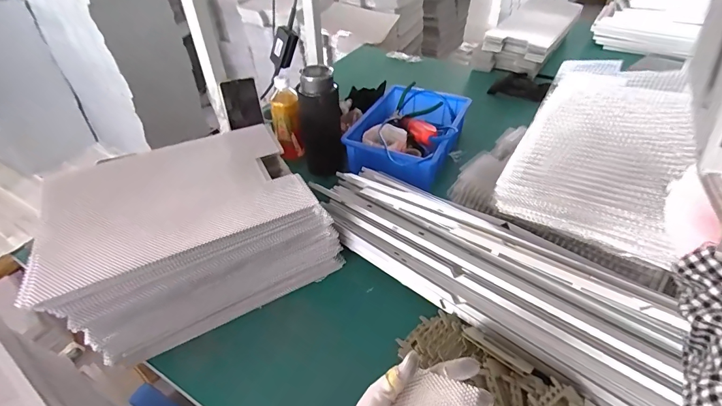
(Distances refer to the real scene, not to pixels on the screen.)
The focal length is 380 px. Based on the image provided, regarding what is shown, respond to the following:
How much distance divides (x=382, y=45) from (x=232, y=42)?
79.6 centimetres

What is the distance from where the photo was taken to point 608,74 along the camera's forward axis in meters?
0.626

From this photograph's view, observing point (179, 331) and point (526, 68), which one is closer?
point (179, 331)

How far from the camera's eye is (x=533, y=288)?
0.533m

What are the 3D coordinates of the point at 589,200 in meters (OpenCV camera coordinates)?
(0.282, -0.004, 0.472)

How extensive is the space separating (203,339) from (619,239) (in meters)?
0.576

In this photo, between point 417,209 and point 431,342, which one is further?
point 417,209

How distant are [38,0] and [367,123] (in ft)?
5.924

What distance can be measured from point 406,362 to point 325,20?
6.081 ft

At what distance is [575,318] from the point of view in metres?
0.504

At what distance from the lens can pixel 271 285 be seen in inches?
23.15

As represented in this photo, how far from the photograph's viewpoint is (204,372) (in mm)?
556

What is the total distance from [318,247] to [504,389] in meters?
0.316

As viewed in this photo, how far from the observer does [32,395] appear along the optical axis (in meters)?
0.453

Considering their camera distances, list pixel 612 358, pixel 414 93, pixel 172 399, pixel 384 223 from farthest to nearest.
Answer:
pixel 172 399
pixel 414 93
pixel 384 223
pixel 612 358

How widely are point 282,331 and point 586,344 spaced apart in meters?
0.426

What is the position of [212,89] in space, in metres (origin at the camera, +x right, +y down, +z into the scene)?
(-0.302, -0.232, 0.779)

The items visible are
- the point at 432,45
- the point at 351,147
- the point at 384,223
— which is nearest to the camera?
the point at 384,223

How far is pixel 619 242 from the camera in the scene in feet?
1.482

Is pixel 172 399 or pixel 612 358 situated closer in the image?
pixel 612 358

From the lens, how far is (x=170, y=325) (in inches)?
20.60

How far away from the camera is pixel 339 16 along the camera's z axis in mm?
1904

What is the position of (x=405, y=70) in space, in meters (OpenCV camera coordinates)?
(0.147, -0.444, 1.280)
